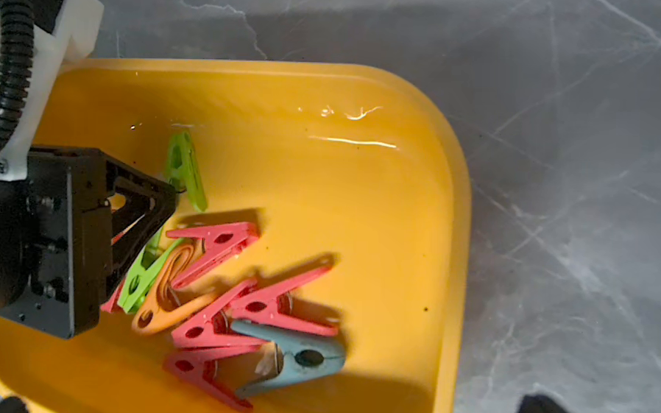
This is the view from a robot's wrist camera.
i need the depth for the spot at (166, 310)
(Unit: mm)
261
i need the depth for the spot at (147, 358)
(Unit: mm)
265
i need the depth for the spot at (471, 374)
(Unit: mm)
236
